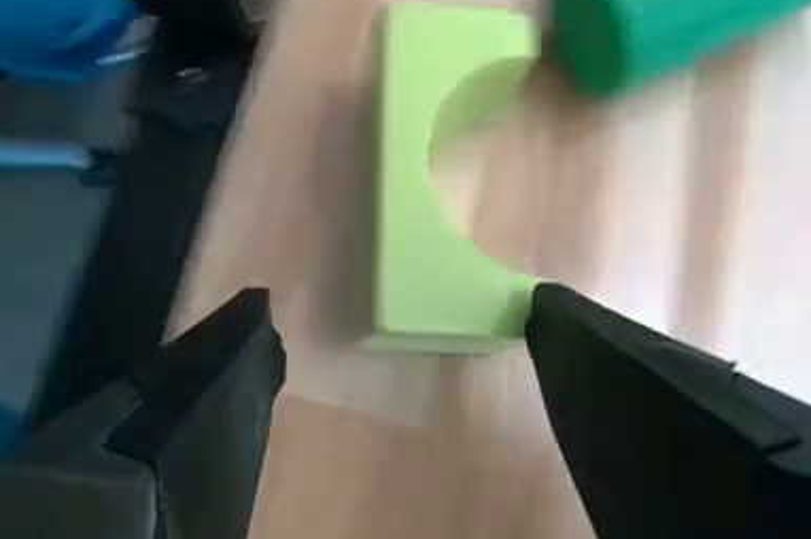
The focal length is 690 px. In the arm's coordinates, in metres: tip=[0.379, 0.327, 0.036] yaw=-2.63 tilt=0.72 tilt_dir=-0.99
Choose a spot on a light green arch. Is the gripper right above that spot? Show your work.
Light green arch: at (434, 209)
Spot straight below the gripper: (413, 321)
Error right in the image ≈ 0.004 m
Error up in the image ≈ 0.019 m
Image right, in the arm's axes = (cos(yaw), sin(yaw)) = (cos(-2.63), sin(-2.63)) = (-0.872, -0.490)
Image up, in the arm's axes = (-sin(yaw), cos(yaw)) = (0.490, -0.872)
Move = error right × image right + error up × image up = 0.004 × (-0.872, -0.490) + 0.019 × (0.490, -0.872) = (0.006, -0.019) m
Goal = tip + move = (0.379, 0.327) + (0.006, -0.019) = (0.385, 0.308) m
Distance to move = √(0.006² + (-0.019)²) = 0.01992 m
Lined up (within 0.02 m)? 0.01992 < 0.02, so yes
